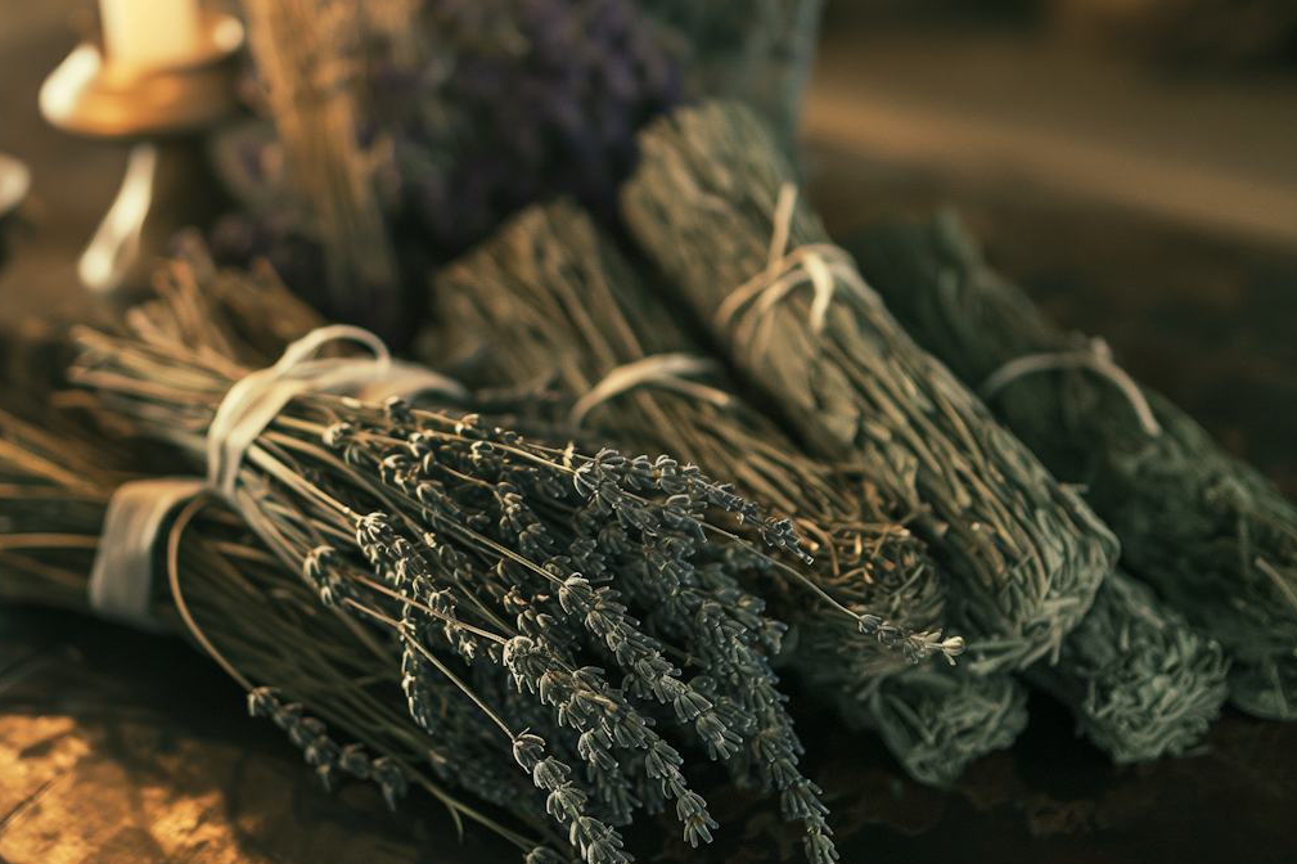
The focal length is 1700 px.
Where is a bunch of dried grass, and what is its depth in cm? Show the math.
Position in the image: (912, 432)
Endpoints: (645, 138), (1189, 745)
Span in the image = √((1189 - 645)² + (745 - 138)²) = 815 px
True span ≈ 23.8 cm
Depth = focal length × true span / span in the image = 1700 × 23.8 / 815 = 49.6 cm
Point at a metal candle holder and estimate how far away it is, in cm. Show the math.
Position in the image: (154, 145)
Endpoints: (113, 292), (208, 13)
Span in the image = √((208 - 113)² + (292 - 13)²) = 295 px
True span ≈ 11.8 cm
Depth = focal length × true span / span in the image = 1700 × 11.8 / 295 = 68.0 cm
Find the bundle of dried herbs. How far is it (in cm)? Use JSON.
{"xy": [451, 589], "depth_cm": 45.6}
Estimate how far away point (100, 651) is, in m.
0.530
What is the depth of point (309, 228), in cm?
65.4
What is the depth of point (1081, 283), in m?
0.732
